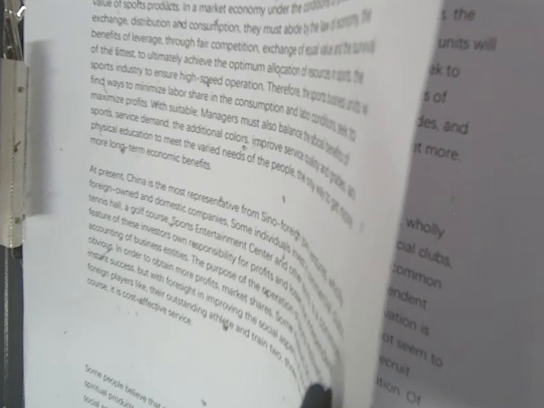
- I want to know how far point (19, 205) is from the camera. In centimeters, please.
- Point (19, 205) has a depth from the camera of 19.1 centimeters.
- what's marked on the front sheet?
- It's covered in paragraphs of small dark printed English text, with a few little dark specks scattered about.
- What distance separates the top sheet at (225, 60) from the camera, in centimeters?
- The distance from the camera to the top sheet at (225, 60) is 14.6 centimeters.
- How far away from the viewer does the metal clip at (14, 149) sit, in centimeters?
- From the viewpoint of this photo, the metal clip at (14, 149) is 18.5 centimeters away.
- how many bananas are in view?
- There are no bananas in view.
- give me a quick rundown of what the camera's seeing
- A close-up of printed pages, with the front sheet curling up along its right side and part of another printed page showing behind it. There's a metallic strip at the left edge and a small dark shape at the bottom, near the curled edge. The picture is a bit soft, especially toward the right.
